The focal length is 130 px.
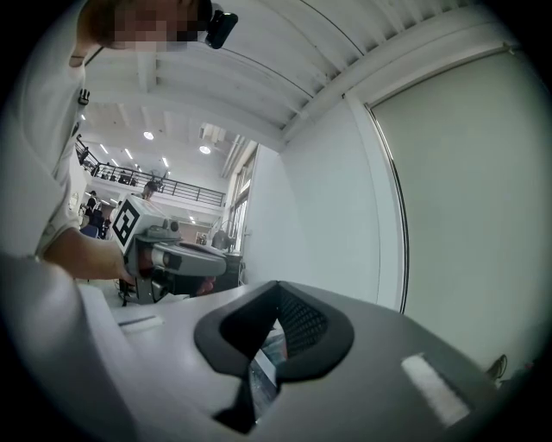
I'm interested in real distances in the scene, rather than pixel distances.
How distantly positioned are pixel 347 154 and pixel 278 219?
974 mm

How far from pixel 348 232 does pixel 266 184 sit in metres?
1.555

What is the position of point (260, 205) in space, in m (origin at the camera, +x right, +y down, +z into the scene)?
(-0.307, -0.173, 2.073)

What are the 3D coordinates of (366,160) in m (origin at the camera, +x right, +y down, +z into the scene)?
(0.591, -0.380, 0.738)

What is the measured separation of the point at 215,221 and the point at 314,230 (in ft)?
24.238

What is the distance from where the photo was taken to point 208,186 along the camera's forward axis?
6.596 meters

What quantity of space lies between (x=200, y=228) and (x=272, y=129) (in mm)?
7106

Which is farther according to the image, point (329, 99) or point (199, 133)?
point (199, 133)

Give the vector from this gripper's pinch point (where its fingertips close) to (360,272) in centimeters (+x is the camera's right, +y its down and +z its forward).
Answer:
(46.7, 26.4, 52.9)

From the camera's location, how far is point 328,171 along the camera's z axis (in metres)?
1.017

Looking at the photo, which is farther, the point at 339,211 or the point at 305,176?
the point at 305,176

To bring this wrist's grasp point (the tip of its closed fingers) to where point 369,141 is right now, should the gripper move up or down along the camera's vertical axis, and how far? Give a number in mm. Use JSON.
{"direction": "up", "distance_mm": 561}

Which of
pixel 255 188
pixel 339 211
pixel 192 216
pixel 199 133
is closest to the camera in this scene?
pixel 339 211

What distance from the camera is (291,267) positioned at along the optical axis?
1141 millimetres

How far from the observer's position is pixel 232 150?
5.239 m

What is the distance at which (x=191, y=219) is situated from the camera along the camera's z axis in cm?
708.3

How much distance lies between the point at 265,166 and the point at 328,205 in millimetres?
1739

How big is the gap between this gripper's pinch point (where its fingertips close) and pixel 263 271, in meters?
1.569

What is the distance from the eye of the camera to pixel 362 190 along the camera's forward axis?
0.738 meters

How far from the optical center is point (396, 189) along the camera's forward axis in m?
0.630

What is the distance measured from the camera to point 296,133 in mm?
1545

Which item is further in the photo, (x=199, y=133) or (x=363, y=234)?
(x=199, y=133)

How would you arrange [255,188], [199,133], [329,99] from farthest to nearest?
[199,133], [255,188], [329,99]

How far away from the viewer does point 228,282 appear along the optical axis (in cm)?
135.7

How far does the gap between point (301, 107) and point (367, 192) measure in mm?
1396

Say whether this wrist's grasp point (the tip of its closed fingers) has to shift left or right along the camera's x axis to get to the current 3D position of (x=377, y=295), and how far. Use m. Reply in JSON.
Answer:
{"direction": "right", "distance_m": 0.504}

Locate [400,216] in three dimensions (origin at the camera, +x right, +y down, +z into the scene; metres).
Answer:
(0.669, -0.002, 0.561)
